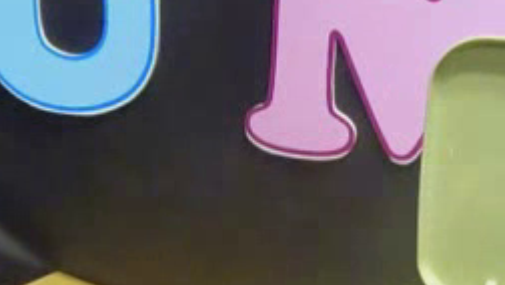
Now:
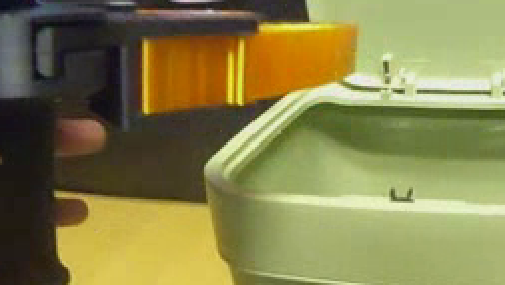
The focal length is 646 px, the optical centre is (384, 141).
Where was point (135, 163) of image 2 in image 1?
[191, 280]
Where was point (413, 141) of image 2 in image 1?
out of view
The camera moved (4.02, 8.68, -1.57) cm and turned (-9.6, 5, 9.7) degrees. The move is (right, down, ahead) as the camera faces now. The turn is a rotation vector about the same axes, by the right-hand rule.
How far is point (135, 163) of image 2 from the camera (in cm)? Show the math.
In image 1: (191, 280)
Lens distortion: too large to triangulate
Depth ~ 81.2 cm
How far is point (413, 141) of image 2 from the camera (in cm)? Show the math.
In image 1: out of view, so can't triangulate
Depth ~ 45.9 cm
